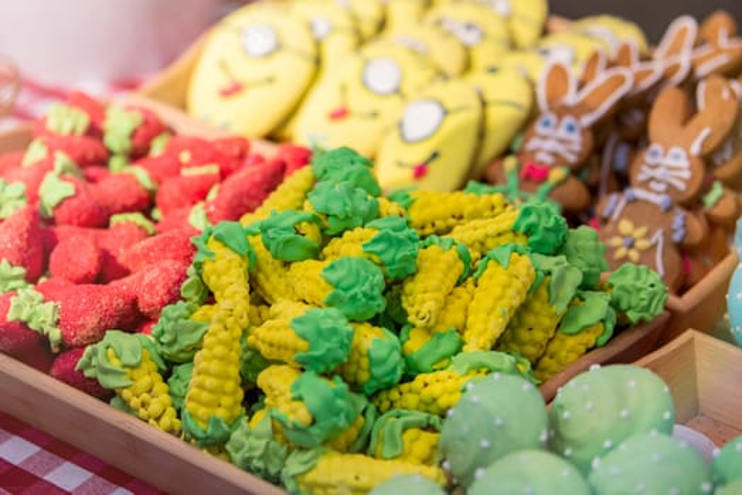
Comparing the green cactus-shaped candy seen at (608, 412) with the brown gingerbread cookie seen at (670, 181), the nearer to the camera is the green cactus-shaped candy.
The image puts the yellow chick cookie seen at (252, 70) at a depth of 735 millimeters.
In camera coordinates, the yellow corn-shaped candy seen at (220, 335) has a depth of 484 millimeters.
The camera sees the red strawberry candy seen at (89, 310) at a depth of 527 millimeters.
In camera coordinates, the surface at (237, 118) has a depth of 722 millimeters.
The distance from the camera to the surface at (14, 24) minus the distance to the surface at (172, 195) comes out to 128 millimeters.
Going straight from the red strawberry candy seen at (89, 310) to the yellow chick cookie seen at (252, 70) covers 238 millimeters.
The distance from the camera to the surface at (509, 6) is 779 millimeters.
